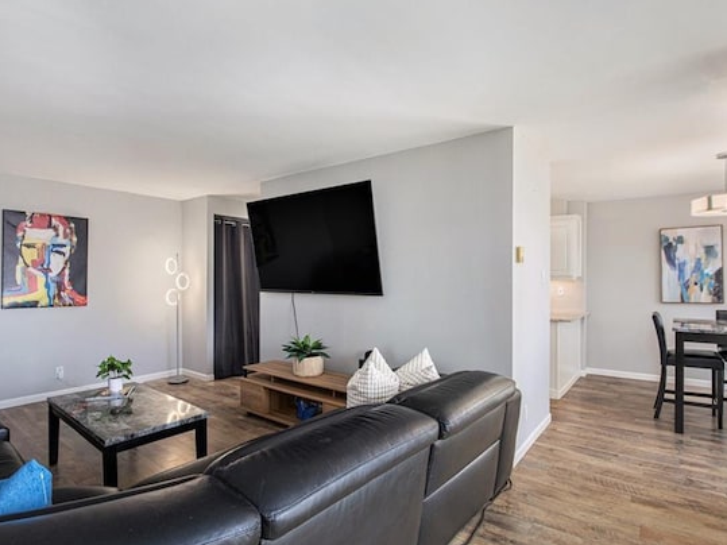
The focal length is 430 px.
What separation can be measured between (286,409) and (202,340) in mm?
2103

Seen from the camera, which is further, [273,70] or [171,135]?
[171,135]

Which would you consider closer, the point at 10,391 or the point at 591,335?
the point at 10,391

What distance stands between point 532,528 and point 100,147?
3.99 m

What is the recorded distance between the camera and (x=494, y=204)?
9.97ft

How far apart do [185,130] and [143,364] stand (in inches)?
140

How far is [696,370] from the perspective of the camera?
5170 millimetres

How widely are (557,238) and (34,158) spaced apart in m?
5.61

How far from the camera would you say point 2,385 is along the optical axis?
14.4 feet

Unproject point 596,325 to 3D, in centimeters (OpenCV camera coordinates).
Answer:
(322, 73, 590)

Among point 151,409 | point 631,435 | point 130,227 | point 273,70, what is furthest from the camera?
point 130,227

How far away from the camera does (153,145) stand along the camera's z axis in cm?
347

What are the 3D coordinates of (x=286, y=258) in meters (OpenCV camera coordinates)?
(-0.77, -0.14, 4.39)

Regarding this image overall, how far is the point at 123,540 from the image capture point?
0.83 meters

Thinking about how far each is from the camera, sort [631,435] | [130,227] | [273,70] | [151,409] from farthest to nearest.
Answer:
[130,227]
[631,435]
[151,409]
[273,70]

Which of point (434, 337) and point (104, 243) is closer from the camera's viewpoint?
point (434, 337)

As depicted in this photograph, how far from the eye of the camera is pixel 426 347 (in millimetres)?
3431

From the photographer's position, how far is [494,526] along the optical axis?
7.37 ft

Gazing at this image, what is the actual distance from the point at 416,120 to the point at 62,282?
4.18 m

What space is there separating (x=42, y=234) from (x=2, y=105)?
7.61ft

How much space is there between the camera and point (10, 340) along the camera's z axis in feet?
14.6

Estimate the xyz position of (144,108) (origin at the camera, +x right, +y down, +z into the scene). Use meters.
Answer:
(-1.34, -1.01, 2.72)

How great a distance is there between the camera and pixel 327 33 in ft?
6.14
